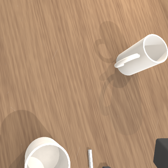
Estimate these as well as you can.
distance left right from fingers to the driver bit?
1.6 inches right
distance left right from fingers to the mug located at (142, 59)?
6.0 inches right
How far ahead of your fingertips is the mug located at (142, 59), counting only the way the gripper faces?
Around 9.7 inches
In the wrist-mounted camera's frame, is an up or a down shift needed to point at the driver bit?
Down
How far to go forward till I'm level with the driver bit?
Around 7.8 inches
